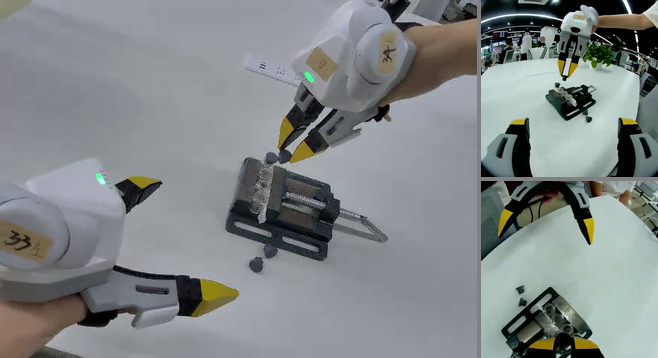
In camera coordinates, the vials located at <556, 313> has a depth of 6.5 in.
The camera sees the stopper located at <564, 340> at a depth of 4.1 in.
From the camera's viewpoint, the closer of the surface at <497, 272> and the surface at <612, 213> is the surface at <497, 272>.
Seen from the camera, the surface at <596, 315> lies at a depth of 8.5 in.
